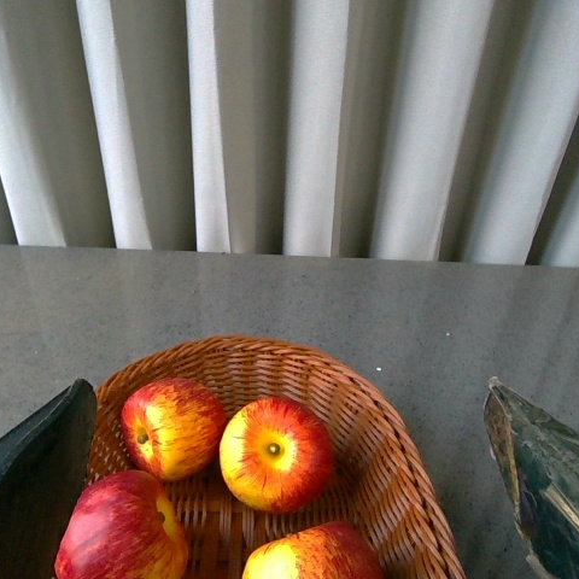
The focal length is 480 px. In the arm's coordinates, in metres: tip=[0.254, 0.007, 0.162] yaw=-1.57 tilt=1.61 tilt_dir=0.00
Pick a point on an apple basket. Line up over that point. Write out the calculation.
Apple basket: at (380, 491)
Going straight down, the gripper lands: below the image
Gap right in the image ≈ 0.084 m
Gap up in the image ≈ 0.131 m
Image right, in the arm's axes = (cos(yaw), sin(yaw)) = (cos(-1.57), sin(-1.57)) = (0.001, -1.000)
Image up, in the arm's axes = (-sin(yaw), cos(yaw)) = (1.000, 0.001)
Move = gap right × image right + gap up × image up = 0.084 × (0.001, -1.000) + 0.131 × (1.000, 0.001) = (0.131, -0.084) m
New position = tip + move = (0.254, 0.007) + (0.131, -0.084) = (0.385, -0.077) m
Length of the move = √(0.131² + (-0.084)²) = 0.156 m
Lined up already (within 0.02 m)? 0.156 ≥ 0.02, so no
